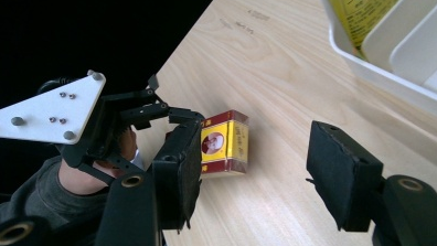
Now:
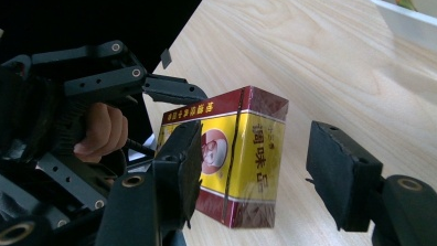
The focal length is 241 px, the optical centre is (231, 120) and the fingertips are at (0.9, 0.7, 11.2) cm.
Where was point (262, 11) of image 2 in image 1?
[245, 46]
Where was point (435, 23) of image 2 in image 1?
[382, 73]
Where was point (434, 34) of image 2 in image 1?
[382, 81]
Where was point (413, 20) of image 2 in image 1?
[366, 69]
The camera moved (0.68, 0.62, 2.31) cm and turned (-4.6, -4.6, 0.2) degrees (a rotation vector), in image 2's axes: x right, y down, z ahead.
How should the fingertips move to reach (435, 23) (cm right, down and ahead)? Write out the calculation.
In image 1: (382, 73)
Lens distortion: small
Without the rotation = (382, 73) rotated by (4.6, 4.6, -0.2) degrees = (414, 49)
Disparity in y = 49 - 23 = 26 px
Pixels from centre = 49 - 120 = -71 px
Depth = (focal length * move down - pixels from centre * move ahead) / disparity = (241 * 0.62 - (-71) * 2.31) / 26 = (149.42 - (-164.01)) / 26 = 313.43 / 26 = 12.1 cm
Right of the camera: about 10.4 cm
Down from the camera: about -4.9 cm
From the fingertips = (right, down, depth) - fingertips = (10.4, -4.9, 12.1) - (0.9, 0.7, 11.2) = (9.5, -5.6, 0.9) cm
Between the fingers? no
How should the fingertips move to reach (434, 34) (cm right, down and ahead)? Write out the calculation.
In image 1: (382, 81)
Lens distortion: small
Without the rotation = (382, 81) rotated by (4.6, 4.6, -0.2) degrees = (413, 57)
Disparity in y = 57 - 34 = 23 px
Pixels from centre = 57 - 120 = -63 px
Depth = (focal length * move down - pixels from centre * move ahead) / disparity = (241 * 0.62 - (-63) * 2.31) / 23 = (149.42 - (-145.53)) / 23 = 294.95 / 23 = 12.8 cm
Right of the camera = (x - centre x) * depth / focal length = (434 - 231) * 12.8 / 241 = 10.8 cm
Down from the camera = (y - centre y) * depth / focal length = (34 - 120) * 12.8 / 241 = -4.6 cm
From the fingertips = (right, down, depth) - fingertips = (10.8, -4.6, 12.8) - (0.9, 0.7, 11.2) = (9.9, -5.3, 1.6) cm
Between the fingers? no
